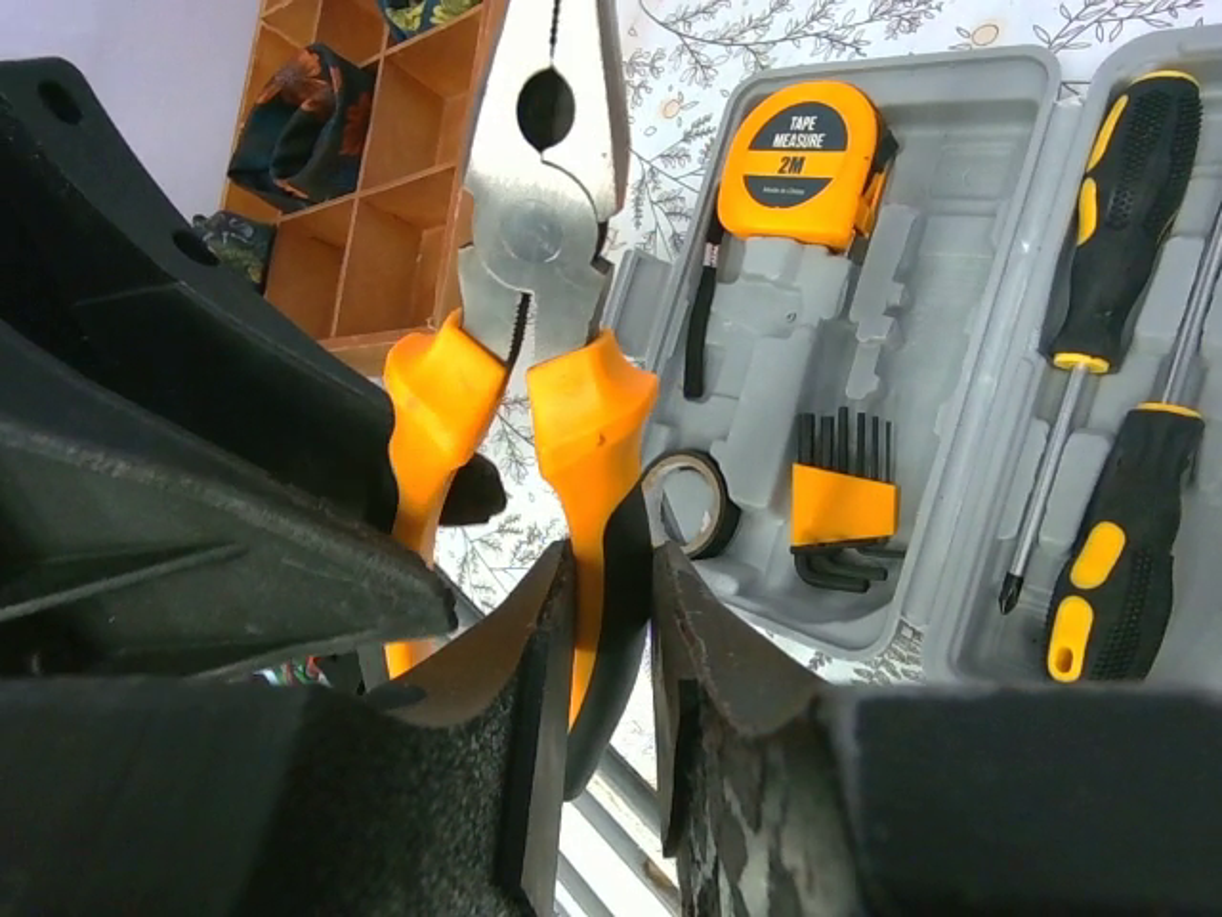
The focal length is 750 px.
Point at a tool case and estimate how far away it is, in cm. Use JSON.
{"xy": [923, 339], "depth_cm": 24.9}
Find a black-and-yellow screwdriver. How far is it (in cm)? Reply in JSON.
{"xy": [1138, 167], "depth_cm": 20.2}
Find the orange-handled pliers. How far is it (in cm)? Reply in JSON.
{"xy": [545, 176], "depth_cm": 11.0}
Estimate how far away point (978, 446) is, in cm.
22.0
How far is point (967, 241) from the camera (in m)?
0.245
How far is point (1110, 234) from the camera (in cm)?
20.6
